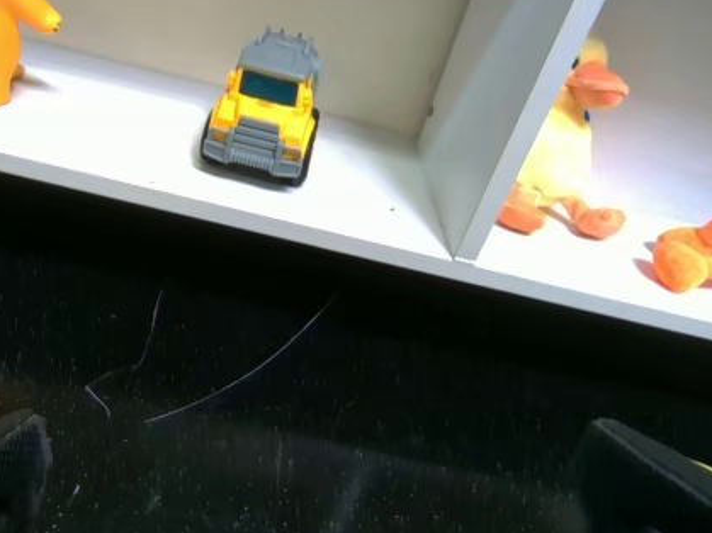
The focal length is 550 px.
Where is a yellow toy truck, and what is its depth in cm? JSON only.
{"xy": [265, 116], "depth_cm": 29.5}
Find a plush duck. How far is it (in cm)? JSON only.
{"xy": [556, 170], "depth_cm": 34.4}
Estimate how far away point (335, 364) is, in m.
0.354
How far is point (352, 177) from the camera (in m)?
0.363
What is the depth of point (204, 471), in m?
0.268
